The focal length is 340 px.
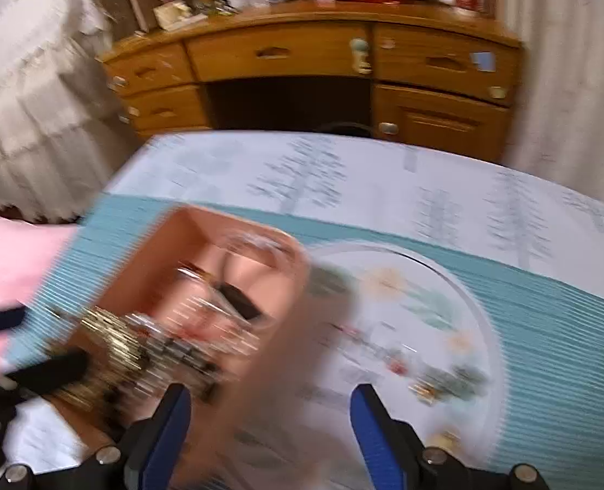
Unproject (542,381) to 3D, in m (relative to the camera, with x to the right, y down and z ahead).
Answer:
(0.167, 0.082, 0.170)

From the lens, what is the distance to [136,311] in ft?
0.76

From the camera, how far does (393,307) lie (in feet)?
0.72

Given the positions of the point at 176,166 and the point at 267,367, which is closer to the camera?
the point at 267,367

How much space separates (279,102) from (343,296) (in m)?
0.86

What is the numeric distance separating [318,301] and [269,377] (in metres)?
0.06

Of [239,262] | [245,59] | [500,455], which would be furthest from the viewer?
[245,59]

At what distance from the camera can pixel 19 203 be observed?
1471mm

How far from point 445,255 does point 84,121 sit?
1.22m

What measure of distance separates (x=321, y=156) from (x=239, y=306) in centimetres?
19.6

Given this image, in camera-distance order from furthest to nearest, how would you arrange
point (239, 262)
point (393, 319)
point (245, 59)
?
point (245, 59) → point (239, 262) → point (393, 319)

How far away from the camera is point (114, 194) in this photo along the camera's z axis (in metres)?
0.36

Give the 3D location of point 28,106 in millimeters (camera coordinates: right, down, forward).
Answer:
(-1048, -626, 915)

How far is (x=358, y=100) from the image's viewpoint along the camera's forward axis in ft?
2.71

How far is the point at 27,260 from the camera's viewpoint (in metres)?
0.51

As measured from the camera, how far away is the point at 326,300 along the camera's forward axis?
0.757 ft

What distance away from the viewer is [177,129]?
1.03m

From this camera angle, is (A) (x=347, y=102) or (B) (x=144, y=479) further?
(A) (x=347, y=102)

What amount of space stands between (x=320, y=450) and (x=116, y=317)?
0.16 meters

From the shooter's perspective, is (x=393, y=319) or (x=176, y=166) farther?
(x=176, y=166)

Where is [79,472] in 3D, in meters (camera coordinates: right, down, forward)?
(-0.053, 0.053, 0.053)

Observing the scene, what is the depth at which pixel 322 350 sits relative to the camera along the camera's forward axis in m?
0.21

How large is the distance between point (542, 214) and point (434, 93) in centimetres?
55.8
